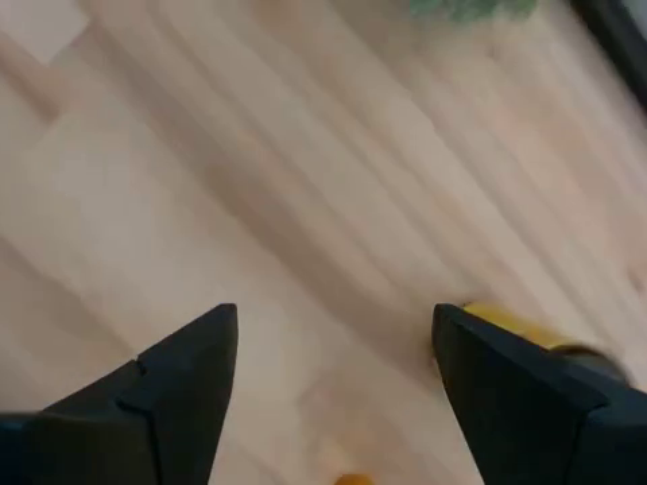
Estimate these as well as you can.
| the point at (105, 257)/the point at (388, 348) closer to camera | the point at (105, 257) |
| measured distance the point at (326, 92) to the point at (171, 59) | 4.0in |
| the point at (162, 322) distance from viewpoint | 11.3in |
| depth to the point at (100, 243) | 10.7in |
| the point at (326, 92) camera depth | 11.5in |
